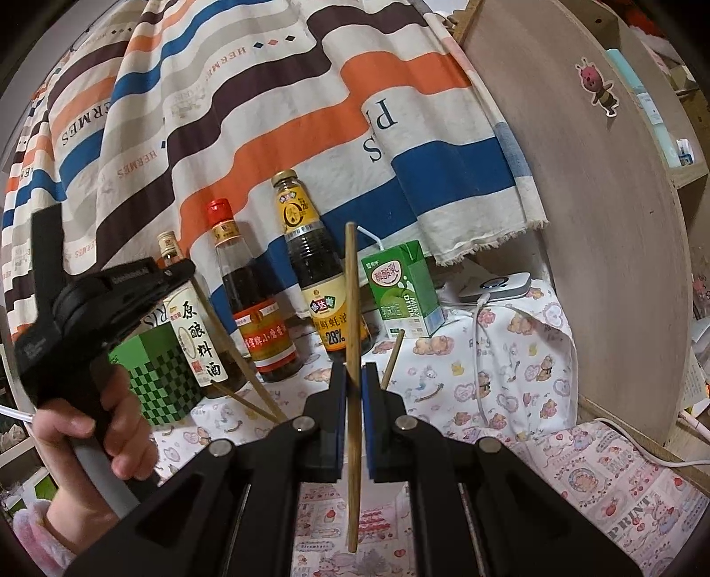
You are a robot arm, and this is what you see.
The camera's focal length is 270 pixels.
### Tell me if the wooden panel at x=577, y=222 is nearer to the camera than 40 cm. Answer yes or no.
Yes

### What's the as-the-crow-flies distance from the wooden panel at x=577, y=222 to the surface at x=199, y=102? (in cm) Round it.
About 57 cm apart.

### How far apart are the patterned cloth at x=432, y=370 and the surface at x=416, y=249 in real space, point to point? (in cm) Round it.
~14 cm

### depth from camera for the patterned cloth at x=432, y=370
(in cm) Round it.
30 cm or so.

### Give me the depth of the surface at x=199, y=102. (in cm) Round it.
Depth: 32 cm.

